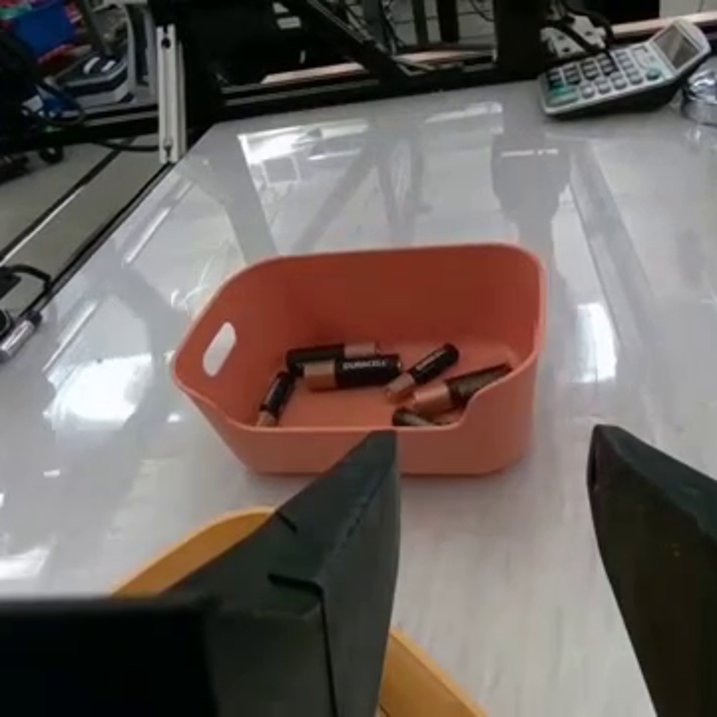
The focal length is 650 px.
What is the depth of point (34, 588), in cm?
26.2
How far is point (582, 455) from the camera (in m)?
0.274
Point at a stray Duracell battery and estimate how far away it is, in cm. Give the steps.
Pixel: (373, 369)
Opposite edges: (303, 376), (398, 368)
Apparent size = √((398 - 303)² + (376 - 368)²) = 95 px
True size ≈ 4.8 cm
Distance from the camera = focal length × true size / apparent size = 650 × 4.8 / 95 = 32.8 cm
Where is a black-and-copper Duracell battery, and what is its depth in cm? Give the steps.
Pixel: (439, 359)
Opposite edges: (390, 396), (455, 347)
Apparent size = √((455 - 390)² + (396 - 347)²) = 81 px
True size ≈ 3.9 cm
Distance from the camera = focal length × true size / apparent size = 650 × 3.9 / 81 = 31.3 cm
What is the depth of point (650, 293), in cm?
35.5
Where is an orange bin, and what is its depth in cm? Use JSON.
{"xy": [423, 297], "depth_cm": 32.1}
